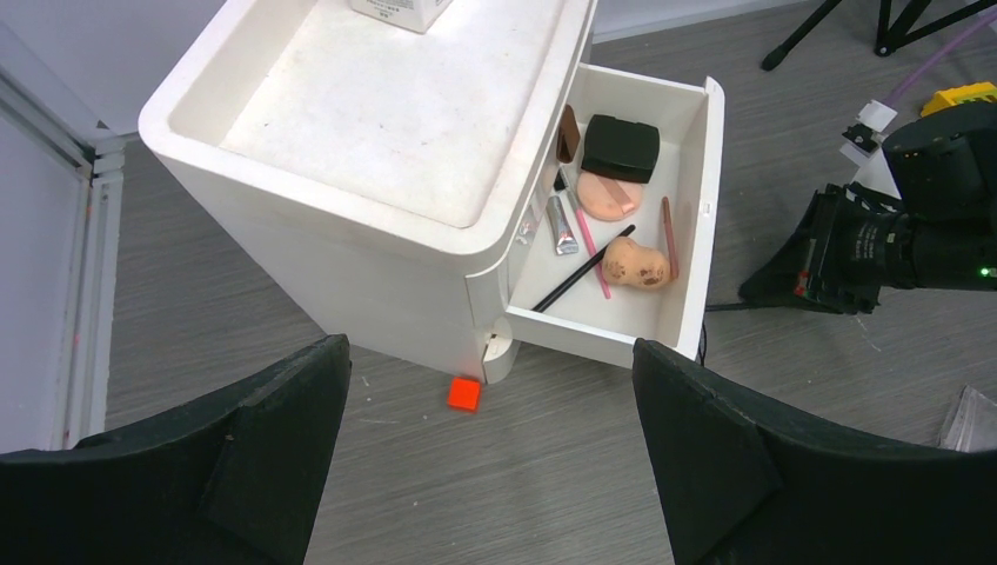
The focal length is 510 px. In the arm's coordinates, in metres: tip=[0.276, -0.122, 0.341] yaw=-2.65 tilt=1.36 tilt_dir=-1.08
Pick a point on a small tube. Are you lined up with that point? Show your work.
Small tube: at (566, 244)
Going straight down, the gripper lands at: (501, 482)
Error right in the picture: about 0.057 m
Error up in the picture: about 0.178 m
Picture right, in the arm's axes = (cos(yaw), sin(yaw)) = (cos(-2.65), sin(-2.65)) = (-0.882, -0.472)
Picture up, in the arm's axes = (-sin(yaw), cos(yaw)) = (0.472, -0.882)
Move = error right * picture right + error up * picture up = 0.057 * (-0.882, -0.472) + 0.178 * (0.472, -0.882) = (0.034, -0.184) m
Target = tip + move = (0.276, -0.122) + (0.034, -0.184) = (0.310, -0.306) m
Length of the move = sqrt(0.034^2 + (-0.184)^2) = 0.187 m
Lined up (within 0.02 m)? 0.187 >= 0.02, so no
